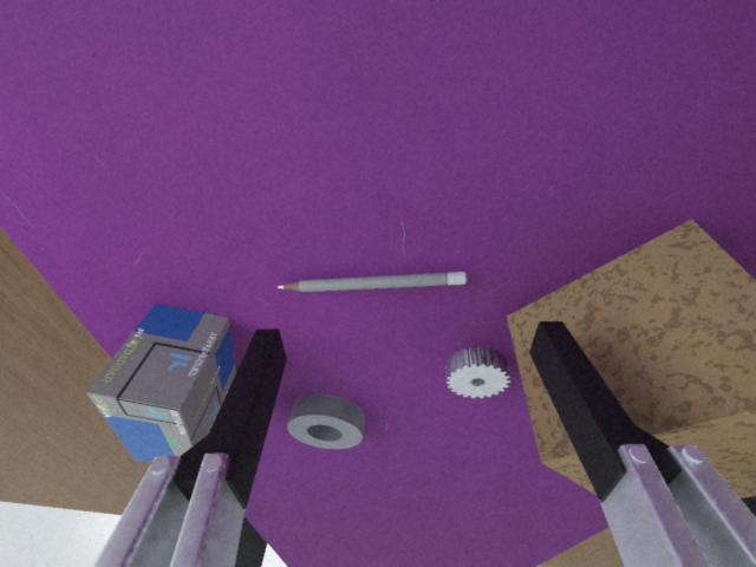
| gap fingertips the box @ (167, 382) (centimetres) | 14.6 |
| forward reach from the fingertips to the gear (centimetres) | 4.6 |
| gripper tip distance to the roll of tape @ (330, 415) (centimetres) | 16.8 |
| L/R of the box @ (658, 351) w.r.t. gripper | right |
| the gear offset left or right of the jaws (centimetres) | 5.3 to the right |
| gripper lateral delta to the pen (centimetres) | 1.2 to the left |
